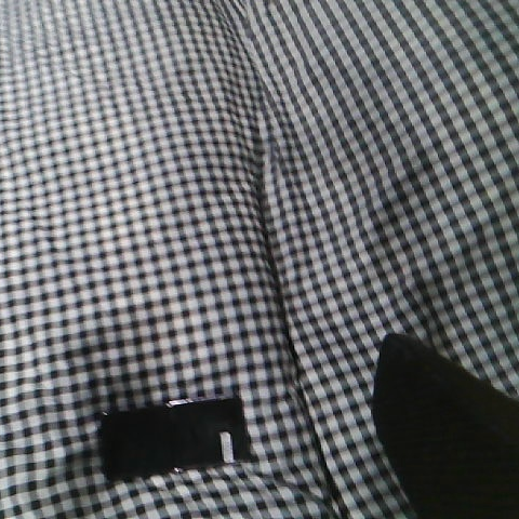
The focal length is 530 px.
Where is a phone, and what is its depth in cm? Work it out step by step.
Pixel: (175, 436)
Opposite edges: (97, 450), (245, 425)
Span in the image = √((245 − 97)² + (450 − 425)²) = 150 px
Actual span ≈ 16.1 cm
Depth = focal length × actual span ÷ span in the image = 530 × 16.1 ÷ 150 = 56.9 cm
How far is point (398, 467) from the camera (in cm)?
12.2
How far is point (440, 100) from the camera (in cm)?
65.7
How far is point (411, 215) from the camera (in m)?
0.653
